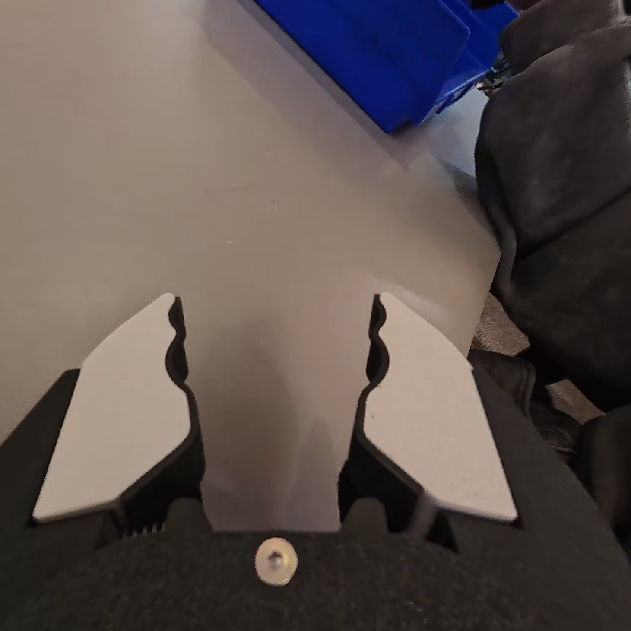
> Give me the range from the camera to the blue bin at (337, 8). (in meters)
0.323 meters
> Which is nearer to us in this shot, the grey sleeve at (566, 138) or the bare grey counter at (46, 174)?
the bare grey counter
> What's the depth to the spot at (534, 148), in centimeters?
33.7 centimeters
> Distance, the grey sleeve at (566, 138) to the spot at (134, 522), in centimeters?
41.0 centimeters
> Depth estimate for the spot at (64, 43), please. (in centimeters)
21.4 centimeters
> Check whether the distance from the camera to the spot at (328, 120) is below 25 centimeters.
no
